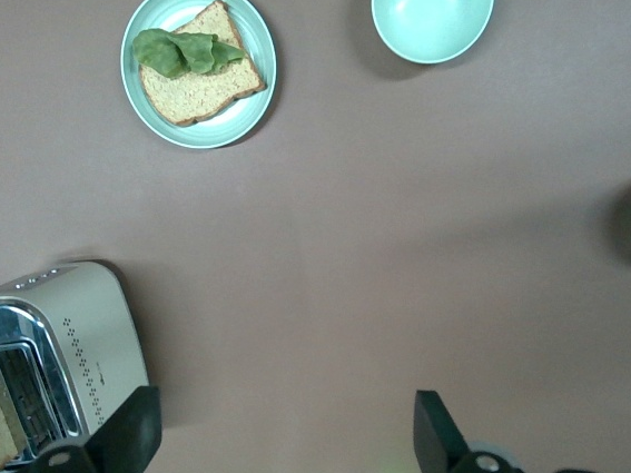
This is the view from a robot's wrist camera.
what is distance of the spot at pixel <612, 10> to the camera
I need it in cm.
Answer: 52.6
Depth to the spot at pixel <200, 345>, please. I need it in cm.
Answer: 64.7
Less than 100 cm from the camera: is that where the spot at pixel <154, 199> is? True or false?
Answer: True.
What's the camera depth reading for the spot at pixel <345, 204> in cm?
Answer: 59.1
From where this photo was taken, how far away is the spot at pixel <188, 281> in cm?
Answer: 62.8
